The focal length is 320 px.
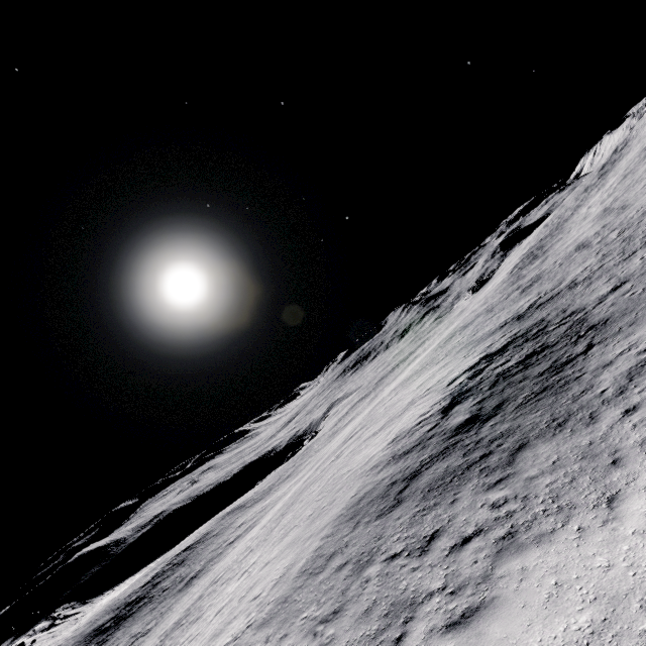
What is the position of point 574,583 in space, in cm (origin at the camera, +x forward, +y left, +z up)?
(504, -393, -407)

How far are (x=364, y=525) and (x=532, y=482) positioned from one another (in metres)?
5.87

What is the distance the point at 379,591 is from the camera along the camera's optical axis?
25.3 ft

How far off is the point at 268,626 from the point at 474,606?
6.70m

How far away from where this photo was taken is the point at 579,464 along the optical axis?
774cm

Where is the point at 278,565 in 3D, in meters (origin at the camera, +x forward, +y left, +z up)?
(13.95, 1.94, -10.49)

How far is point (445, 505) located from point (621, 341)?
10.1 m

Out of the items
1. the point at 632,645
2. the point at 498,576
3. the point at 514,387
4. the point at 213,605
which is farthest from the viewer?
the point at 213,605

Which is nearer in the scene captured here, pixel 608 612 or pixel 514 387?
pixel 608 612

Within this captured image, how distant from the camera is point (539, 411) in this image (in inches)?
456

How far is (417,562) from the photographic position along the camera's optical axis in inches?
310

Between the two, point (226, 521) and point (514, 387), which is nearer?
point (514, 387)

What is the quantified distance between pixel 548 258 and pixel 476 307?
14.2 meters

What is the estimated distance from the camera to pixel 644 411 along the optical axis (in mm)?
8117

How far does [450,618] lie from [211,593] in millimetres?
26275

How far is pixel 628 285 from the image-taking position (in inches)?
726

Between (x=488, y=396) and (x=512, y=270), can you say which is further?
(x=512, y=270)

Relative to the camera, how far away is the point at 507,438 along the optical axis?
11086mm

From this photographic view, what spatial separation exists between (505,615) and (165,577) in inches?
2415

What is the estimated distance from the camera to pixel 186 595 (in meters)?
36.0

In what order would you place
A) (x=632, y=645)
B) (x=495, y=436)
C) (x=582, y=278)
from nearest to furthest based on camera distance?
(x=632, y=645)
(x=495, y=436)
(x=582, y=278)

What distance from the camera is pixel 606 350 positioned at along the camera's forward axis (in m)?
13.0

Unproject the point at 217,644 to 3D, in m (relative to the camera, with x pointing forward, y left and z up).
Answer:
(11.52, 3.76, -11.46)
